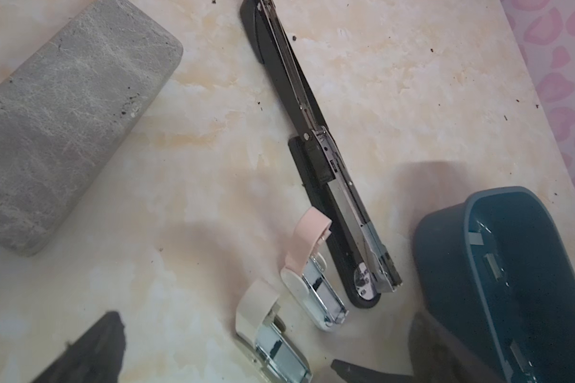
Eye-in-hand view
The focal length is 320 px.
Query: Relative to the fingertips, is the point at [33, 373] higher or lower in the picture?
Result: lower
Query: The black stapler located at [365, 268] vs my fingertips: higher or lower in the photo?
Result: higher
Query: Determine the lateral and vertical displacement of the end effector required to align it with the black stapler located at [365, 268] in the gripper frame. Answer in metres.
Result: right 0.091 / down 0.122
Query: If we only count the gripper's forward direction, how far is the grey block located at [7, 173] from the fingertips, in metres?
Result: 0.083
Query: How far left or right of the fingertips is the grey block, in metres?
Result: left 0.131
